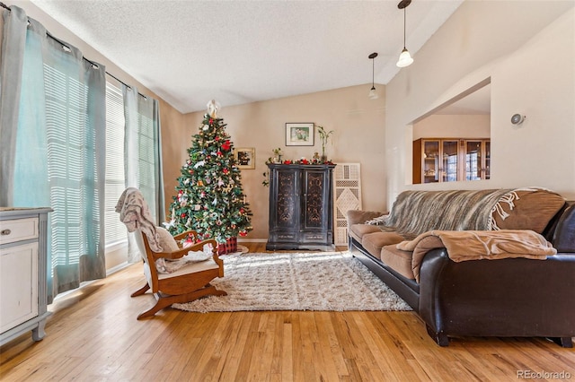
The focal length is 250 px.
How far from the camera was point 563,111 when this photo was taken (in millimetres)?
1830

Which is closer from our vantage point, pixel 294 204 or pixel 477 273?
pixel 477 273

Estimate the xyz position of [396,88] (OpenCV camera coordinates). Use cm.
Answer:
(195, -184, 453)

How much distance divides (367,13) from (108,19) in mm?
2606

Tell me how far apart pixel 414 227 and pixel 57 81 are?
12.9ft

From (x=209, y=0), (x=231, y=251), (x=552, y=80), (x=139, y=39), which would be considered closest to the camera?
(x=552, y=80)

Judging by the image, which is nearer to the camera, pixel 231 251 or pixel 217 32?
pixel 217 32

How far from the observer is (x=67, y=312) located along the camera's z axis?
6.96ft

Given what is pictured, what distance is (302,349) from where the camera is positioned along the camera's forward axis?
1.61 m

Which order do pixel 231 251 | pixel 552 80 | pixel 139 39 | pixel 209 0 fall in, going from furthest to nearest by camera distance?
pixel 231 251 > pixel 139 39 > pixel 209 0 > pixel 552 80

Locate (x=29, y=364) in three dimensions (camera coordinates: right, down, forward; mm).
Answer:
(-1500, 1010, 1470)

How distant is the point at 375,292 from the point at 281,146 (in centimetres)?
332

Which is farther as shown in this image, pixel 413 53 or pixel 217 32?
pixel 413 53

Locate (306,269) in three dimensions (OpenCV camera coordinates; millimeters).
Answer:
(244, 991, 3191)

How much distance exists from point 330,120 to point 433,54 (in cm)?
203

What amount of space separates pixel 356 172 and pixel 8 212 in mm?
4600

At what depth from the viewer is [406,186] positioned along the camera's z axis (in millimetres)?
4191

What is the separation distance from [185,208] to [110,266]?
1.19 meters

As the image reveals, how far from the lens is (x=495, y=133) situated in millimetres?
2457

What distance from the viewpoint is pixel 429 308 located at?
1626 millimetres

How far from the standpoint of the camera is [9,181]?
6.06 feet

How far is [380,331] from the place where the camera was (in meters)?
1.82

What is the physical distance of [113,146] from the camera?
330 centimetres
